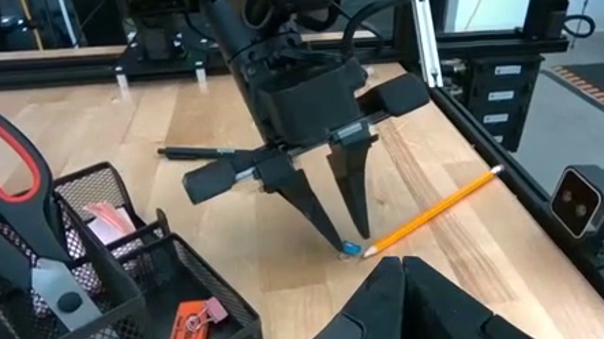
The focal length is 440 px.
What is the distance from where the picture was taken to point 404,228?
359 mm

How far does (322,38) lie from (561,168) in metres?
1.688

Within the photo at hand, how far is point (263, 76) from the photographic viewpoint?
30.4 cm

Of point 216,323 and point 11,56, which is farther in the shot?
point 11,56

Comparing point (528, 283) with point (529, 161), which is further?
point (529, 161)

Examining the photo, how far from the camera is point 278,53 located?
1.000 ft

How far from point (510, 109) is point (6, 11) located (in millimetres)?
2412

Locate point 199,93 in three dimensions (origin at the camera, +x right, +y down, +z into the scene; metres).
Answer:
(-0.138, -0.104, 0.632)

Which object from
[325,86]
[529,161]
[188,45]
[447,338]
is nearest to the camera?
[447,338]

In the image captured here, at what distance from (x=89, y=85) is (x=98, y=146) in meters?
0.200

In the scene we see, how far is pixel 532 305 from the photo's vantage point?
0.287m

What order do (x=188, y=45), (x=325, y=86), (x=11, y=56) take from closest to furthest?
1. (x=325, y=86)
2. (x=188, y=45)
3. (x=11, y=56)

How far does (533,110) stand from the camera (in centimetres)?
248.9

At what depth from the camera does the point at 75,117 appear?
57.7 centimetres

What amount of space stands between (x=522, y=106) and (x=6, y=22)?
7.968 feet

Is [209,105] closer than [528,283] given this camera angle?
No

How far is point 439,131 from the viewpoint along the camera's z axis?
50.7 centimetres

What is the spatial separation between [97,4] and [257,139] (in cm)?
63.4

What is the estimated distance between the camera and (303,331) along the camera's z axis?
0.930 feet

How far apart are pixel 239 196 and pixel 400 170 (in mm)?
160

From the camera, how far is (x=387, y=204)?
0.393 m

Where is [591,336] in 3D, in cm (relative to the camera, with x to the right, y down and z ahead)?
(18.8, 10.9, 26.2)

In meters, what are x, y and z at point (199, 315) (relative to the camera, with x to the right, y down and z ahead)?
(-0.065, 0.094, 0.285)
